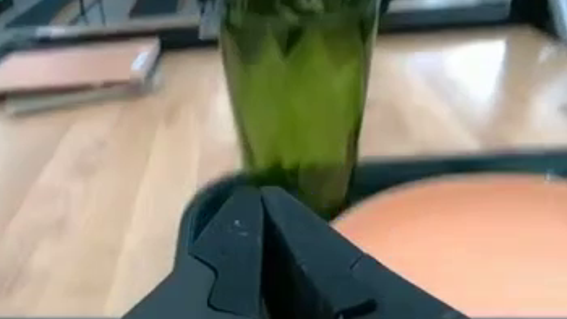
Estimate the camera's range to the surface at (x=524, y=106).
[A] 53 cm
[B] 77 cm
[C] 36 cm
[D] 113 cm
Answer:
[A]
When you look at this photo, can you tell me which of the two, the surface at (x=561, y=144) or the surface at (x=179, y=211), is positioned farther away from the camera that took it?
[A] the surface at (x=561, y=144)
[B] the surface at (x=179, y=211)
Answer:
[A]
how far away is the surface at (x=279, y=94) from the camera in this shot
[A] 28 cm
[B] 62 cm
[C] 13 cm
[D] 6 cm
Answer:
[A]
